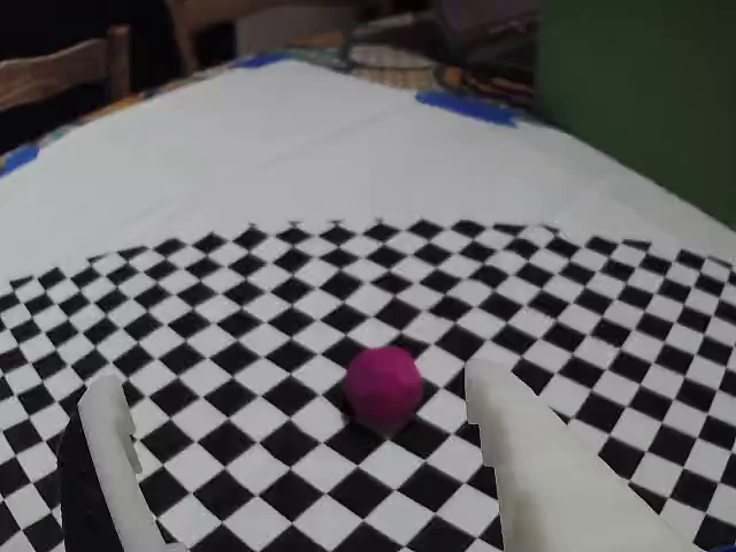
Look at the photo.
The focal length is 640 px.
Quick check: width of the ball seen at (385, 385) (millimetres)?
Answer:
34 mm
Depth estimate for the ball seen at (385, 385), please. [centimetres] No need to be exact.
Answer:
26 cm
